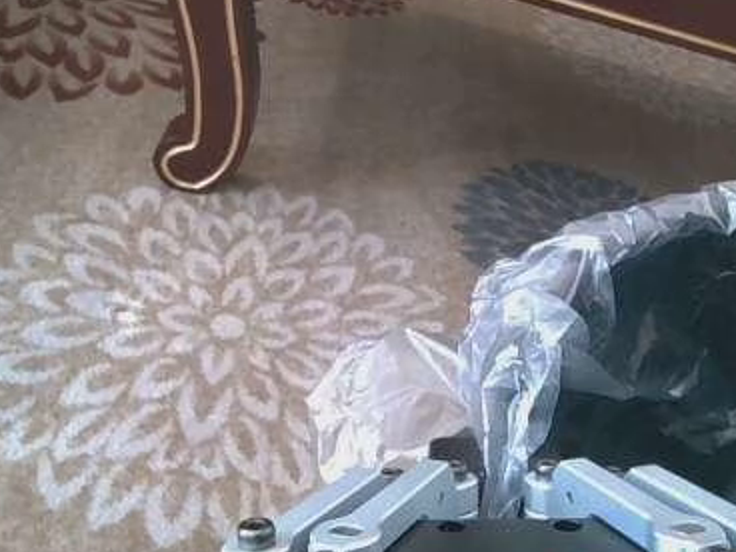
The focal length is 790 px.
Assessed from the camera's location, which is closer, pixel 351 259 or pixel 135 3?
pixel 351 259

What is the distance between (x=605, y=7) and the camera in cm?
67.1

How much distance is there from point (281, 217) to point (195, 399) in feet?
0.831

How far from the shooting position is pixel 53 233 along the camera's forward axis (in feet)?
2.511

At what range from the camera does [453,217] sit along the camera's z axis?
91.5 centimetres

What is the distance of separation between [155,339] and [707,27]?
55.9cm

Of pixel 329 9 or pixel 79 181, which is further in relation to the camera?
pixel 329 9

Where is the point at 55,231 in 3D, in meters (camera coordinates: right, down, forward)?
(-0.289, -0.042, 0.766)

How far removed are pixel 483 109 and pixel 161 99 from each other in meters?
0.439

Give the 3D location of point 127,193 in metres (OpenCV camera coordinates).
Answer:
(-0.242, -0.084, 0.826)

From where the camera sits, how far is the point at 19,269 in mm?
724

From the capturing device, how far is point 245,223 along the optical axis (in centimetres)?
83.2

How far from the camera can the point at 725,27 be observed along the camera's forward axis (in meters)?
0.672

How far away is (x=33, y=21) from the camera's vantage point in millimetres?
1016

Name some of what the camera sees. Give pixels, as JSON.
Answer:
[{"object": "crinkly clear liner bag", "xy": [487, 361]}]

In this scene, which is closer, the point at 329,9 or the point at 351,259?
the point at 351,259

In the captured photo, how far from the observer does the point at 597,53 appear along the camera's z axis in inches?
53.46

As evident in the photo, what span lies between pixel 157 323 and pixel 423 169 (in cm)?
40.3
